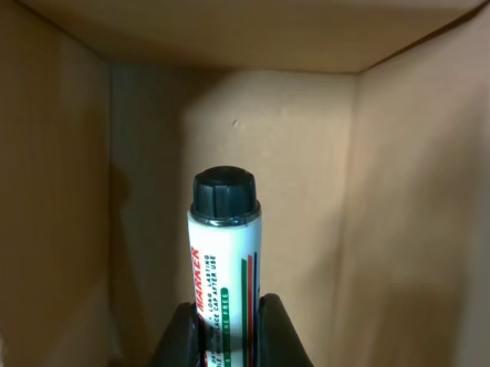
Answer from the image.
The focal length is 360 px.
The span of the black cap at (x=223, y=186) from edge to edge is 0.012 metres.
